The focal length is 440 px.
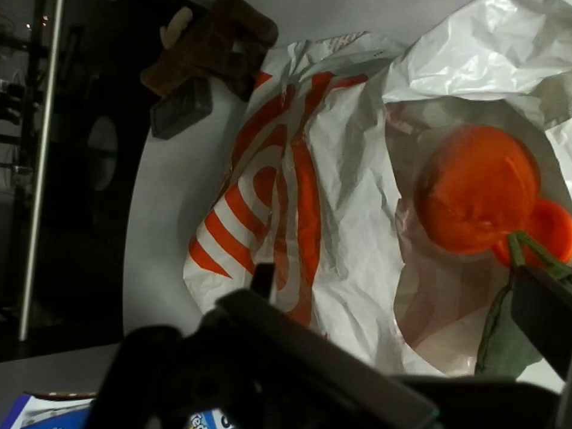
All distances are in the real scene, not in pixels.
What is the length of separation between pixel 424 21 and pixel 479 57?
21.9cm

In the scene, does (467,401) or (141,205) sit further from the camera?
(141,205)

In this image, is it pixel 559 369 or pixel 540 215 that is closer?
pixel 559 369

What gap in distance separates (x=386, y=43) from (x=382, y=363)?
290mm

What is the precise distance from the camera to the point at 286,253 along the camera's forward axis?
34.1cm

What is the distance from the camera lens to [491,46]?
22.4 cm

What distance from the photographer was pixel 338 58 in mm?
388

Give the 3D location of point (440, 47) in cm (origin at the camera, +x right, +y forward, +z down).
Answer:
(8.1, 22.6, -8.7)

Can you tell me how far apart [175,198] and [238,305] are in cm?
61.6

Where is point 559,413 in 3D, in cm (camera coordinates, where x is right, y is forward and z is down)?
(4.7, 7.4, 3.5)

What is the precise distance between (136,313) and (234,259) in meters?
0.381

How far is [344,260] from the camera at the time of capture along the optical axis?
268 millimetres

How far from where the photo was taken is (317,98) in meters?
0.317

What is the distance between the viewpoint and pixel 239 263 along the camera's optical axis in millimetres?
490

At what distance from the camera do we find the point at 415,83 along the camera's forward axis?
0.234 meters

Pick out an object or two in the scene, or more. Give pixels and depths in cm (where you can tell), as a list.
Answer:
- smaller orange disc (554,233): 23.7 cm
- peach plush (476,188)

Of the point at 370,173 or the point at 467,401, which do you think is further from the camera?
the point at 370,173

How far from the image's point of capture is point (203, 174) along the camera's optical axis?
2.152 ft
